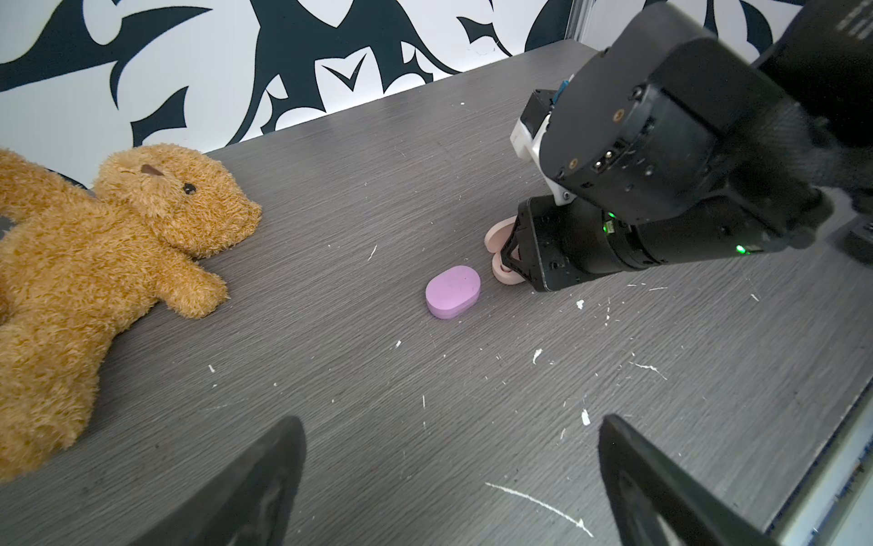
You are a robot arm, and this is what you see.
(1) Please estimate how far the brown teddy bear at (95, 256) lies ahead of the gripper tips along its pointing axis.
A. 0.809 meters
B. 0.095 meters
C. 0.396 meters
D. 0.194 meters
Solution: D
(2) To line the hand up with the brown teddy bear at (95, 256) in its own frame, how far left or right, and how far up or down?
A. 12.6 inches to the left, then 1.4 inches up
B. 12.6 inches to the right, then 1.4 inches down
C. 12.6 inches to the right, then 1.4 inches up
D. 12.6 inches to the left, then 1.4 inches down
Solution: D
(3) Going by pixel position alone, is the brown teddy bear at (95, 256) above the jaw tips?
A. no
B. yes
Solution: B
